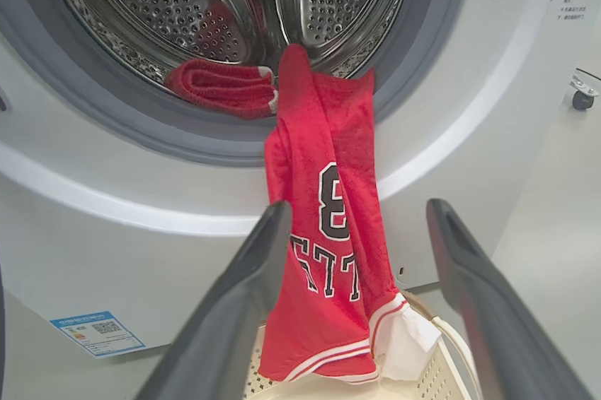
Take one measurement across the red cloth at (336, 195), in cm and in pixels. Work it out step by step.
Actual size ≈ 28.4 cm
Edges: (331, 376), (340, 79)
Size in pixels = √((340 − 331)² + (376 − 79)²) = 297 px
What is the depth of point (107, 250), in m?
0.281
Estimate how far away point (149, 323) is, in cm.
38.1
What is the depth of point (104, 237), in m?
0.269
